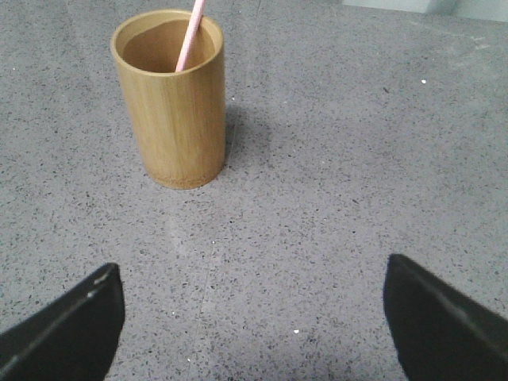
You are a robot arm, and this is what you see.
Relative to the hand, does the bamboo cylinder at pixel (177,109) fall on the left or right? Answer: Left
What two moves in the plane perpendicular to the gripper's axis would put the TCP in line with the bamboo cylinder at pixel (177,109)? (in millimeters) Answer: 57 mm to the left, 21 mm up
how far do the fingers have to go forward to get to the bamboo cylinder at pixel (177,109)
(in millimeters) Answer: 180 mm
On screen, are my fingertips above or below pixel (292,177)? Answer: Below
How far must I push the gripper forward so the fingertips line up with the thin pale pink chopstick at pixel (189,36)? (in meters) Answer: 0.223 m
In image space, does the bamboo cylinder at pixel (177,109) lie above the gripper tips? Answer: Yes
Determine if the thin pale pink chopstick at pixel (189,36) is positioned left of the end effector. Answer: Yes
